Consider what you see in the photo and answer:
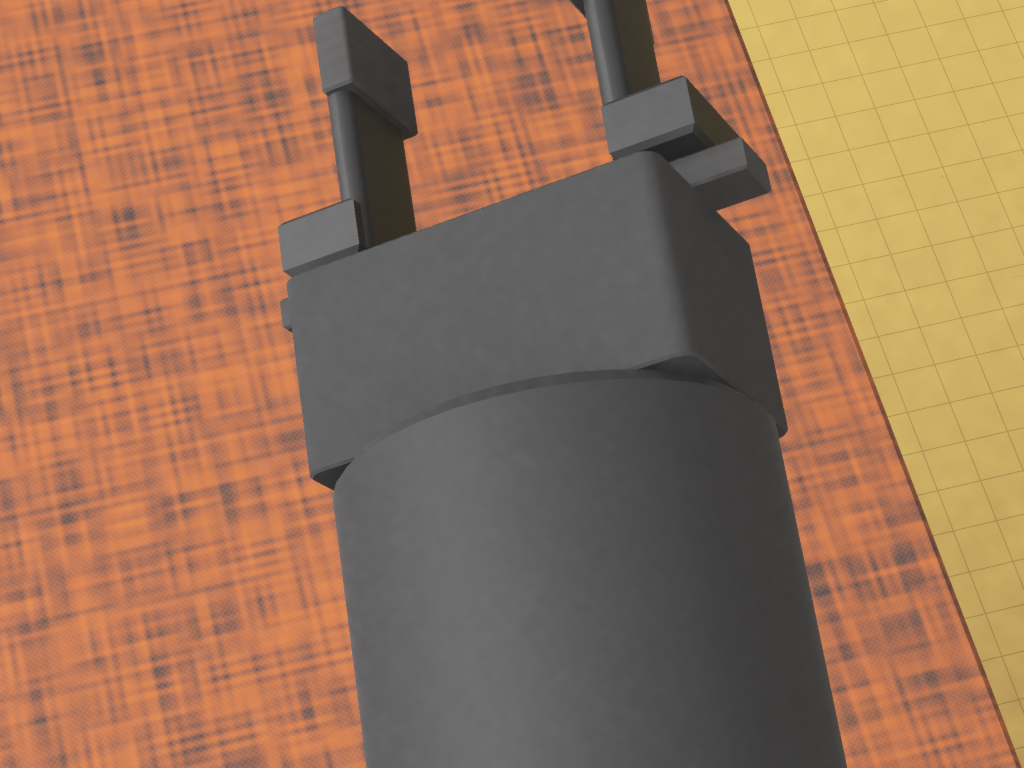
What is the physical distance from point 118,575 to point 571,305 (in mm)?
319

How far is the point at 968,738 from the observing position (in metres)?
0.634

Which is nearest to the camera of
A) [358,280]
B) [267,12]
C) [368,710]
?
[368,710]

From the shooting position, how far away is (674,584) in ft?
1.116

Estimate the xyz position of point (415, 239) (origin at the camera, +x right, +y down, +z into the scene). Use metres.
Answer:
(-0.016, -0.024, 0.382)

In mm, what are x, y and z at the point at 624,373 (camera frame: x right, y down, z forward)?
(17, -2, 355)

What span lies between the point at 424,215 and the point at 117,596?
152mm

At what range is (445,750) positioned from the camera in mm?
338

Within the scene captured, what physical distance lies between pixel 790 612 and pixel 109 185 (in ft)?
1.347

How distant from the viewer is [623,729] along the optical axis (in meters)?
0.330

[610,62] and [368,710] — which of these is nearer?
[368,710]

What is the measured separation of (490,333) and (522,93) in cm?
37.4

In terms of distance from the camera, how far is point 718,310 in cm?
37.4

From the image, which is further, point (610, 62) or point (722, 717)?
point (610, 62)

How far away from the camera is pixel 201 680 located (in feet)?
2.094

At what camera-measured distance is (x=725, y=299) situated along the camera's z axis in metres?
0.380

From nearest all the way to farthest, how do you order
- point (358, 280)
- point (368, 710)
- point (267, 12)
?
point (368, 710) < point (358, 280) < point (267, 12)

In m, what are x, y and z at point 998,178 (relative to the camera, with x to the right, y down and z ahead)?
(0.329, -0.139, 1.574)

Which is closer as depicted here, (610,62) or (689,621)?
(689,621)

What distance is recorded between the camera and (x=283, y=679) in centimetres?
63.9

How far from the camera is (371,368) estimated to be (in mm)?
378

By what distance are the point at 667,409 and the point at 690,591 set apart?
2.9 cm

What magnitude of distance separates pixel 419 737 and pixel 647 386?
6.3 cm
